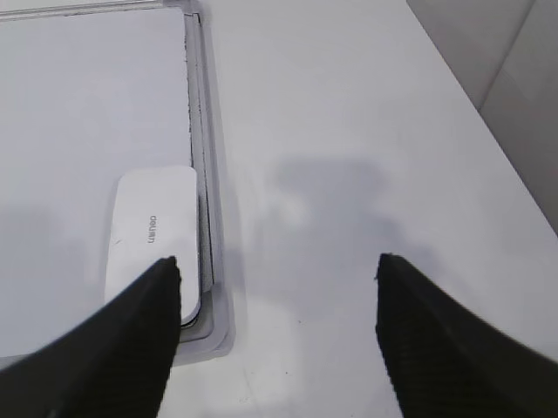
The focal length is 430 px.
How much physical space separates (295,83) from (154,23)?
19.9cm

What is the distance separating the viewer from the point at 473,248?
346mm

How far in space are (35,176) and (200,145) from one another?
0.473 feet

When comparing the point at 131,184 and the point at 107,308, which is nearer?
the point at 107,308

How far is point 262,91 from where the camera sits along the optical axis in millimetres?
460

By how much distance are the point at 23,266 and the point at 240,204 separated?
171mm

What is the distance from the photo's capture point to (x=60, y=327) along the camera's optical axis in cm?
29.8

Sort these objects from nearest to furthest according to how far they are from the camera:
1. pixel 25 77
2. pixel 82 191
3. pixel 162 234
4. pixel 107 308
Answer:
1. pixel 107 308
2. pixel 162 234
3. pixel 82 191
4. pixel 25 77

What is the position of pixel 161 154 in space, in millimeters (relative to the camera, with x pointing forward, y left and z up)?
(392, 109, 35)

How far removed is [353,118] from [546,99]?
27.7 cm

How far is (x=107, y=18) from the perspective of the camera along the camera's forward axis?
529 mm

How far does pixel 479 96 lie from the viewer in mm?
687

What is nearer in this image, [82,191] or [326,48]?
[82,191]

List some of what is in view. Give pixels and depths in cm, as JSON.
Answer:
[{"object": "eraser", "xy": [153, 236], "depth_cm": 29.9}]

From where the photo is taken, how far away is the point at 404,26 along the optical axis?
1.747 ft

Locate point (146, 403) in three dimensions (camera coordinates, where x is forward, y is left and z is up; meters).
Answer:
(0.094, 0.029, -0.046)

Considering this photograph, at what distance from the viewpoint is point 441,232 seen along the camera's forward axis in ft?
1.17

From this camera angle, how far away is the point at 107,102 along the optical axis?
1.433ft
